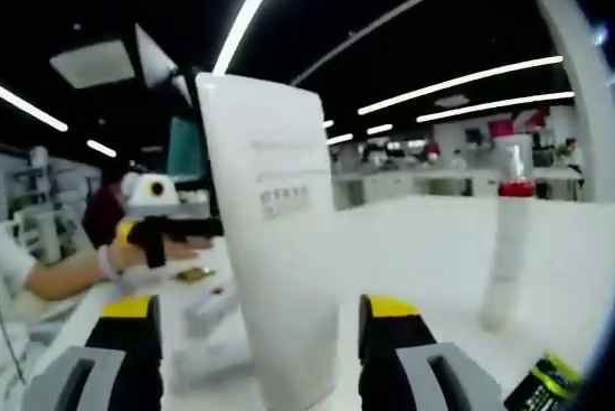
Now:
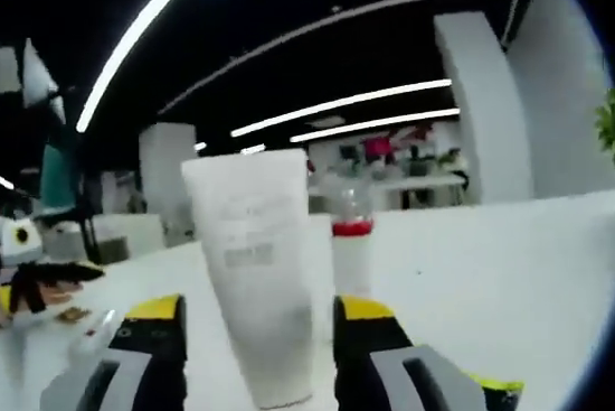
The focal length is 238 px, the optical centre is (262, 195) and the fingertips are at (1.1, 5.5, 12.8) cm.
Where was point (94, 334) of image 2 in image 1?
[222, 292]
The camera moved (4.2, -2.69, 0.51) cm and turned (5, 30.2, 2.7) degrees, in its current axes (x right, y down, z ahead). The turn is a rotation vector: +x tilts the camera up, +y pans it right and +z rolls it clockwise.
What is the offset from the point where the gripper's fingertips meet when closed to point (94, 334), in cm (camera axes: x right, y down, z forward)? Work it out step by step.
Match in image 1: (222, 292)
Lens distortion: too large to triangulate
Depth: about 18.8 cm
Right of the camera: about -19.5 cm
Down from the camera: about 16.1 cm
Offset = (right, down, depth) - fingertips = (-19.5, 16.1, 18.8) - (1.1, 5.5, 12.8) = (-20.6, 10.6, 6.0) cm
Would the fingertips close on that exact spot? no
